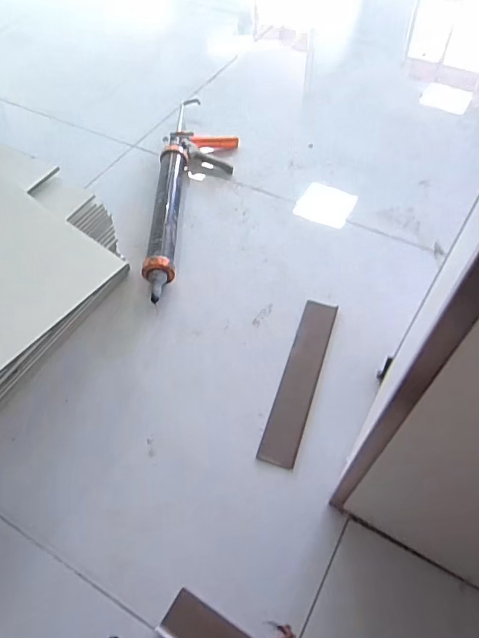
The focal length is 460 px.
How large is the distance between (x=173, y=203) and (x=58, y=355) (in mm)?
406

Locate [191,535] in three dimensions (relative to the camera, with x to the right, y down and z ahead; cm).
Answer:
(-6.7, 29.8, 63.4)

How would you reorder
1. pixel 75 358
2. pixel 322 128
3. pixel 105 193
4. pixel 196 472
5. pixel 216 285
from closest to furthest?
pixel 196 472 → pixel 75 358 → pixel 216 285 → pixel 105 193 → pixel 322 128

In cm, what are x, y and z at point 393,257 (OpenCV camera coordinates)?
(30.6, -12.2, 91.7)

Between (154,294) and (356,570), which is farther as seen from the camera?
(154,294)

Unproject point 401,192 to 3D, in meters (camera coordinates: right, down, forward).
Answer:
(0.367, -0.287, 1.043)

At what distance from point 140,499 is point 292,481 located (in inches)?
8.72

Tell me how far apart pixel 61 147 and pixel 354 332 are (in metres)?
0.832

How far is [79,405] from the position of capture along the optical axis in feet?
2.491

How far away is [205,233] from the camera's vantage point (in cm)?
99.5

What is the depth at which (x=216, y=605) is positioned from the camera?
1.934 feet

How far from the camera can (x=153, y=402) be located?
2.476ft

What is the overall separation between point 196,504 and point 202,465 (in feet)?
0.182

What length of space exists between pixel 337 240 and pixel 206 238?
278 mm

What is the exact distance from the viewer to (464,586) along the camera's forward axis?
0.599 meters

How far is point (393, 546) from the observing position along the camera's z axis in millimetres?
625

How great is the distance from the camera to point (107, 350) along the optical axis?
32.14 inches

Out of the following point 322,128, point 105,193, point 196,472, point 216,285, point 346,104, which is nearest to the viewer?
point 196,472

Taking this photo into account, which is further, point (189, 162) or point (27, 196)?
point (189, 162)

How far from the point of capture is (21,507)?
2.181 ft

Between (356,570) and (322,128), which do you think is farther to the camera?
(322,128)

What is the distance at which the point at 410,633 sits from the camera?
0.574m

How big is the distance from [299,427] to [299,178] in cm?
64.3
